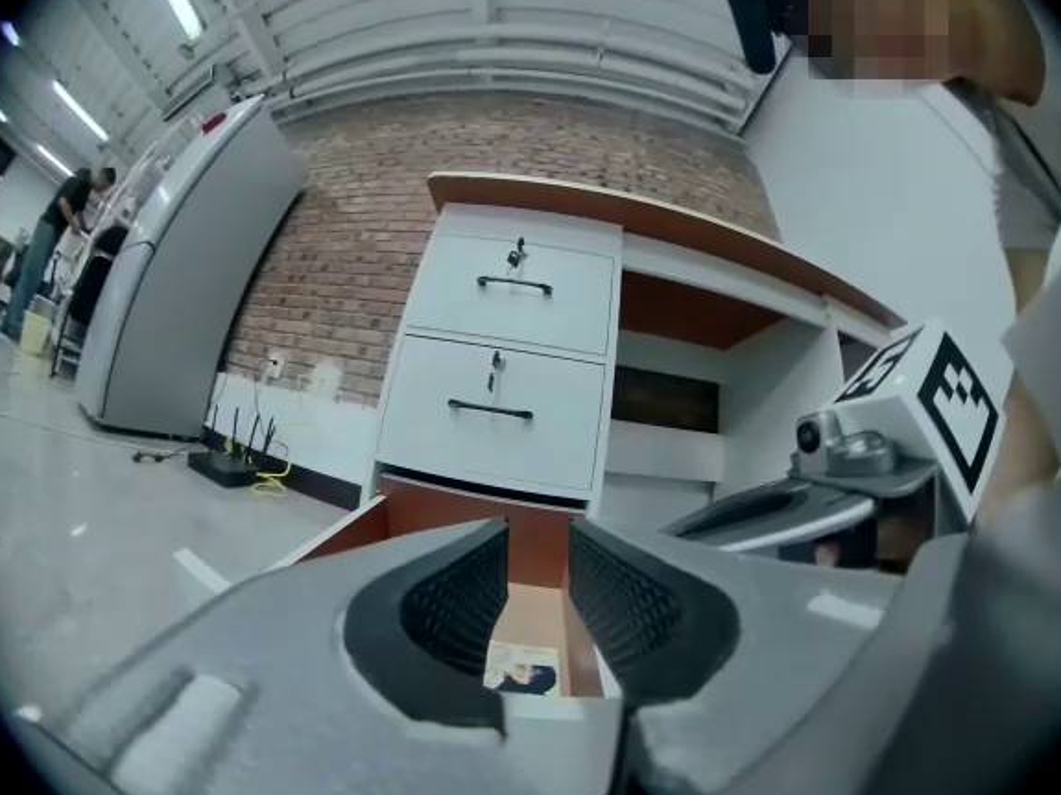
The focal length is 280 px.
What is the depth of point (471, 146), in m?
1.206
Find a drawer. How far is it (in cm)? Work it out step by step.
Pixel: (436, 436)
Edge pixels: (388, 397), (597, 432)
Size in the image = sqrt((597 - 388)**2 + (432 - 397)**2) = 212 px
Actual size ~ 29.9 cm
Distance from the camera = focal length * actual size / size in the image = 280 * 29.9 / 212 = 39.5 cm
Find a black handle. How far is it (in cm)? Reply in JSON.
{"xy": [519, 414], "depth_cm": 35.9}
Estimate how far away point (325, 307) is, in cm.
97.6
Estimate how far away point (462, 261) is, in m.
0.421
